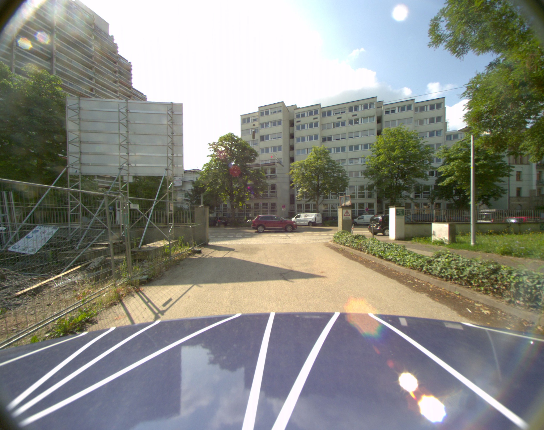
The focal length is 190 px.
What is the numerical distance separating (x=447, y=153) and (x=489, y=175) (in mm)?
3307

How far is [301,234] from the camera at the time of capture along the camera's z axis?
58.4 feet

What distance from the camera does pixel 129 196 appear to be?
27.5 meters

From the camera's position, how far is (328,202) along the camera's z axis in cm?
4140

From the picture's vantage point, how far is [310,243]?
12.6 metres

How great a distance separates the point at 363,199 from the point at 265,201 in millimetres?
19944

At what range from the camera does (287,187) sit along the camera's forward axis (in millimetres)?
41205

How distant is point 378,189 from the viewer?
125 feet

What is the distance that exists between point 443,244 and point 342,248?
4893mm

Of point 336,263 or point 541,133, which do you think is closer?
point 541,133

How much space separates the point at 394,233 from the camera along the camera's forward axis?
43.2 feet

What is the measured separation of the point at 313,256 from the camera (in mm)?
7931

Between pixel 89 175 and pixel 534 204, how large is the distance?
70435mm

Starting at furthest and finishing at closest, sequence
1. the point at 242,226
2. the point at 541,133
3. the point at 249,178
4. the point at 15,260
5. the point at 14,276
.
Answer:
the point at 249,178 > the point at 242,226 > the point at 15,260 > the point at 14,276 > the point at 541,133

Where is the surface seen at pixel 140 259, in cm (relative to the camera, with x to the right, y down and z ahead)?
(-428, 137, 619)

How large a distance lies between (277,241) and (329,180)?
18499mm

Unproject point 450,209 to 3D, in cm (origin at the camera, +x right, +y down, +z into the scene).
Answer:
(3848, -166, 4138)

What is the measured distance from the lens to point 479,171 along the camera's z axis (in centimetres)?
1490

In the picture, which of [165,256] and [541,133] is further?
[165,256]

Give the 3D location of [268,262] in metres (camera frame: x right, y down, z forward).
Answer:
(-0.15, 1.66, 7.04)

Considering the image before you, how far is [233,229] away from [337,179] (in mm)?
16426

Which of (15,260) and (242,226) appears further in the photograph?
(242,226)

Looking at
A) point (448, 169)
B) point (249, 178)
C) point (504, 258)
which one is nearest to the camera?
point (504, 258)
